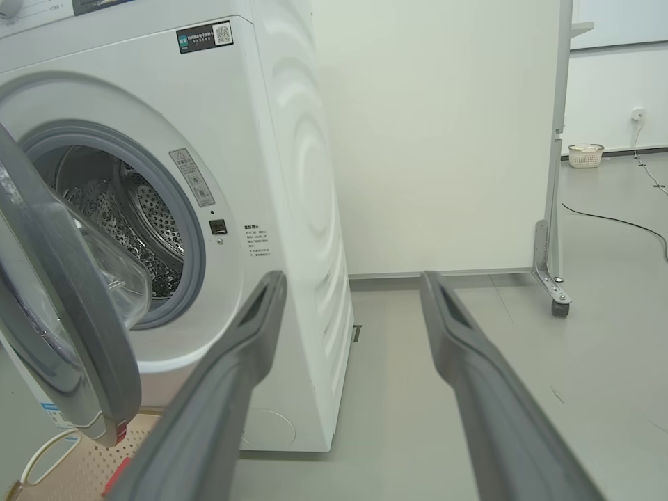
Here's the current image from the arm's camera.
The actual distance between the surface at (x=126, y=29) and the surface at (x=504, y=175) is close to 892mm.
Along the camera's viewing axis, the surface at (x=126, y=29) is 400mm out.
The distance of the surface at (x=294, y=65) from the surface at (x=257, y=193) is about 284mm.
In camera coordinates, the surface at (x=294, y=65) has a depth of 595mm.
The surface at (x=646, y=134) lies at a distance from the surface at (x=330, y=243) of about 3492mm.
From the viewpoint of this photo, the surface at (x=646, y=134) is 2830mm away.
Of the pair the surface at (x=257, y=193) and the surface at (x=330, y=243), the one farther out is the surface at (x=330, y=243).
